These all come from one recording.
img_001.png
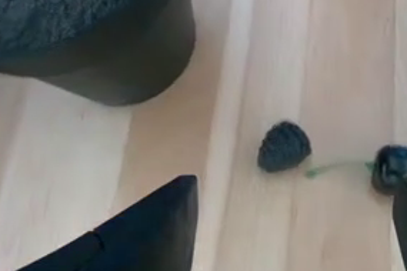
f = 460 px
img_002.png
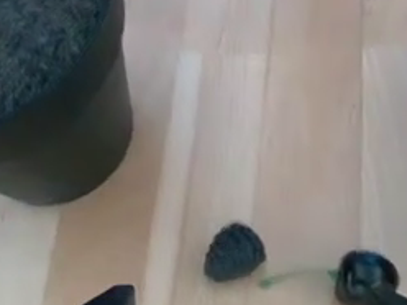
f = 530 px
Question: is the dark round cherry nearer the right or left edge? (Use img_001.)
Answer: right

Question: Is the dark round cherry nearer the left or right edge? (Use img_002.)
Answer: right

